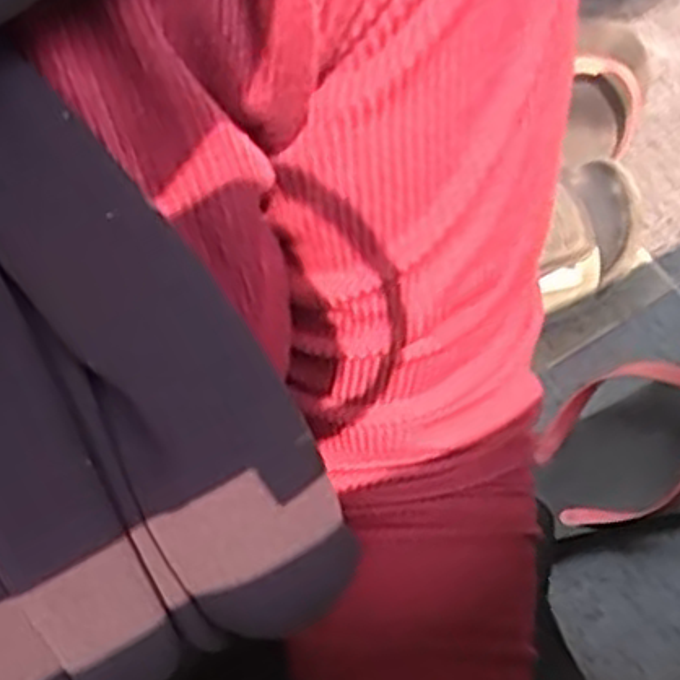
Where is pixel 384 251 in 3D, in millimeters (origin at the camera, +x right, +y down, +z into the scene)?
(11, -20, 259)

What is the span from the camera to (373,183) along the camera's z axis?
24.5cm

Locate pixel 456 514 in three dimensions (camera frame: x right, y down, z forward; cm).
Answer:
(3.8, 5.7, 33.4)

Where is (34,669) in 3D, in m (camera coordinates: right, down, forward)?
(-0.070, 0.075, 0.234)

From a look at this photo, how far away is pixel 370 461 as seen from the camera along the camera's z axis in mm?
321

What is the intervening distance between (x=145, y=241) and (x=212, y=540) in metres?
0.07

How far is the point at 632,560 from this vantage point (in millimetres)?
668

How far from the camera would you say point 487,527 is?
1.108ft

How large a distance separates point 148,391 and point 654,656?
1.721 feet

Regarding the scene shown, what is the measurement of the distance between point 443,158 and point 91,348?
93mm

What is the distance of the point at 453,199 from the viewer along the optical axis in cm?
25.4

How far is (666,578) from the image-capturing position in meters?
0.66

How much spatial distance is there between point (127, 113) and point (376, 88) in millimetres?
58

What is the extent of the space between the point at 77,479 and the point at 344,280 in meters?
0.09

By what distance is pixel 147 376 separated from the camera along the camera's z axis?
0.677 feet

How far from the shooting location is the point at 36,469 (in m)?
0.20

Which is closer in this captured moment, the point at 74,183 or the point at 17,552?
the point at 74,183

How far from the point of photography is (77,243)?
19.1 centimetres

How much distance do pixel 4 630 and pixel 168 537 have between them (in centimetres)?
3.9
